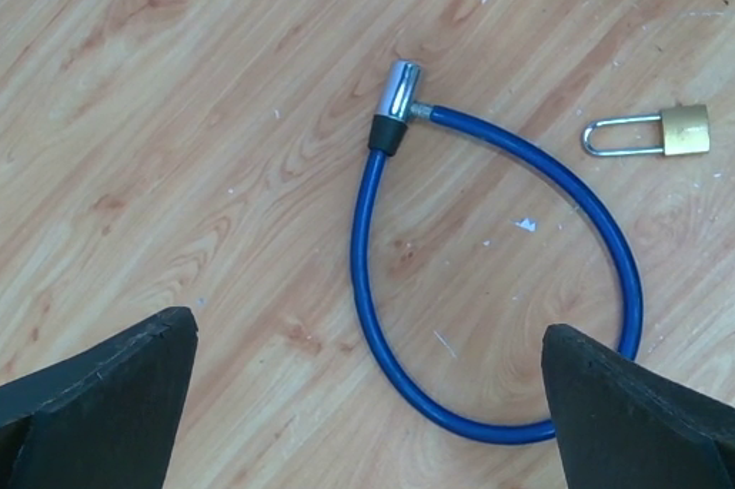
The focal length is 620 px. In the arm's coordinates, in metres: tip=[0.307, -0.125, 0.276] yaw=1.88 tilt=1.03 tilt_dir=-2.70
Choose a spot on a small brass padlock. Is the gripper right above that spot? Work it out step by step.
Small brass padlock: at (684, 119)
Spot straight below the gripper: (457, 339)
Gap right in the picture ≈ 0.140 m
Gap up in the picture ≈ 0.137 m
Picture right, in the arm's axes = (cos(yaw), sin(yaw)) = (cos(1.88), sin(1.88)) = (-0.304, 0.953)
Picture up, in the arm's axes = (-sin(yaw), cos(yaw)) = (-0.953, -0.304)
Move = gap right × picture right + gap up × picture up = 0.140 × (-0.304, 0.953) + 0.137 × (-0.953, -0.304) = (-0.173, 0.092) m
Target = tip + move = (0.307, -0.125) + (-0.173, 0.092) = (0.134, -0.033) m
Length of the move = √((-0.173)² + 0.092²) = 0.196 m
Lined up (within 0.02 m)? 0.196 ≥ 0.02, so no
